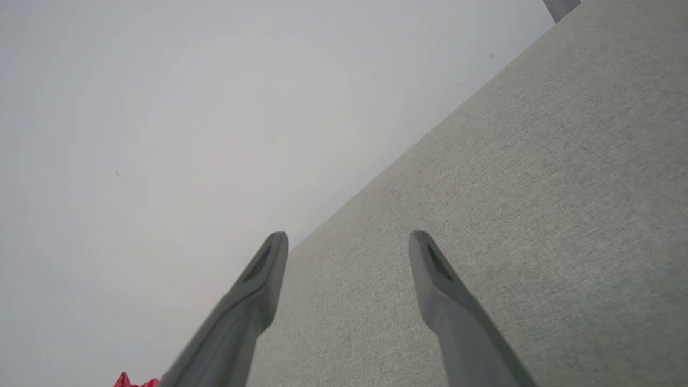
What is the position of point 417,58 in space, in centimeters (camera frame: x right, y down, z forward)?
(12.4, -22.8, 49.9)

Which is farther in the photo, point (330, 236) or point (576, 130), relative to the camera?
point (330, 236)

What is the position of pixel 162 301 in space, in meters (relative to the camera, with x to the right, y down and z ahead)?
(-0.506, 0.301, 0.816)

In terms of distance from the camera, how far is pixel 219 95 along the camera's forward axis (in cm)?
52.5

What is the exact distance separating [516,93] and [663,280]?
215 mm

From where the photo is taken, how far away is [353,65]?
1.648 feet

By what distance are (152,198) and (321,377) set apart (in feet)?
1.851

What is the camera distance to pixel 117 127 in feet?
1.812

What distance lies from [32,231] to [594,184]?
3.420ft

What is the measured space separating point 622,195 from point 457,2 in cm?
41.4

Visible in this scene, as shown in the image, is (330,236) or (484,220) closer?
(484,220)

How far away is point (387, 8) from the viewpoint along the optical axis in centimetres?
45.7

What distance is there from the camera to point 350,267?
0.326 meters

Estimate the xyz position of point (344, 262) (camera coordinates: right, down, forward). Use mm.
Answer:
(0, 79, 343)

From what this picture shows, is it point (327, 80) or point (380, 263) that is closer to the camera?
point (380, 263)

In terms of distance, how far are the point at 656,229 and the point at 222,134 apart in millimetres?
588

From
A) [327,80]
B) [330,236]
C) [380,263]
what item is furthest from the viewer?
[327,80]

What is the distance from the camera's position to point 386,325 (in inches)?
9.63

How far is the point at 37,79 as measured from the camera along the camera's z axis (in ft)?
1.651

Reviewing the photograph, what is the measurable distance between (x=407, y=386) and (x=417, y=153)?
254mm

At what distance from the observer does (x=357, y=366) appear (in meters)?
0.244

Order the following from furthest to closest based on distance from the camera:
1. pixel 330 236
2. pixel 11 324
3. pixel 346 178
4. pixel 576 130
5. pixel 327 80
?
pixel 11 324, pixel 346 178, pixel 327 80, pixel 330 236, pixel 576 130

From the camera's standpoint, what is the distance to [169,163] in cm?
59.5
